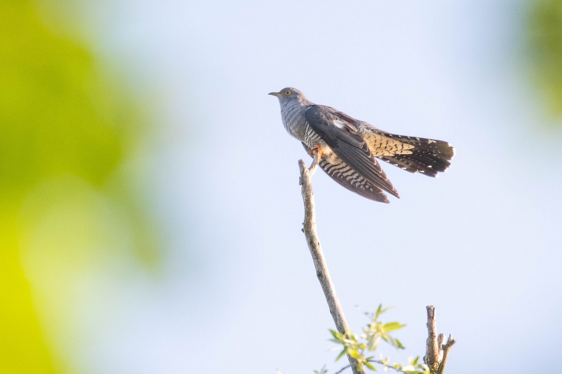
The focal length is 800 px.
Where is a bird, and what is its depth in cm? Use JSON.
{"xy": [358, 146], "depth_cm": 127.5}
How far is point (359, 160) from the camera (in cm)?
125.5
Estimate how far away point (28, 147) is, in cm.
69.1
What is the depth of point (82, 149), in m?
0.72
